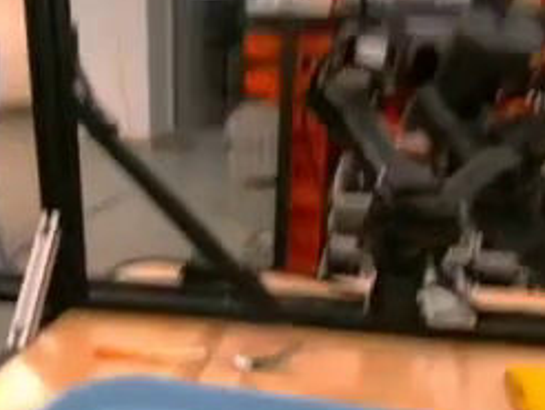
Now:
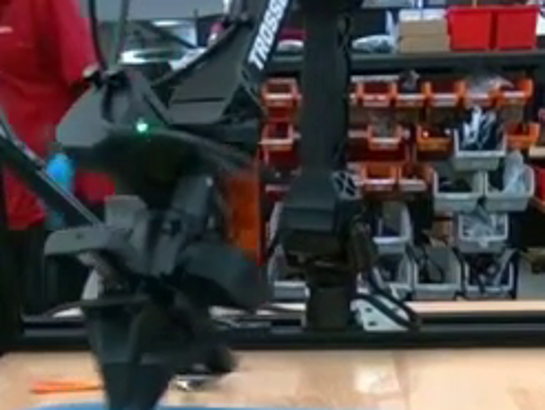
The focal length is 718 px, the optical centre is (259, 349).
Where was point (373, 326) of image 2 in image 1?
[436, 320]
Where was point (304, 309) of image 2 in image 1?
[369, 292]
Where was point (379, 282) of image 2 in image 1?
[446, 267]
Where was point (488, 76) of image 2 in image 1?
out of view
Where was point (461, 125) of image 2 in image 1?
out of view
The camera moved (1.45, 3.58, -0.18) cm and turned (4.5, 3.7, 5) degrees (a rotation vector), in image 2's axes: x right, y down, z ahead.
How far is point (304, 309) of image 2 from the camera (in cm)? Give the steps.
Match in image 1: (369, 292)
Lens distortion: small
Without the rotation = (369, 292) rotated by (-4.5, -3.7, -5) degrees = (319, 341)
Shift in y = 341 - 309 = 32 px
Pixels from centre = 341 - 349 = -8 px
Depth = (focal length * move down - pixels from centre * move ahead) / shift = (718 * 3.58 - (-8) * (-0.18)) / 32 = (2570.44 - 1.44) / 32 = 2569 / 32 = 80.3 cm
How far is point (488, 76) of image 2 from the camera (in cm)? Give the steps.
Match in image 1: out of view, so can't triangulate
Depth by eye ≈ 216.2 cm
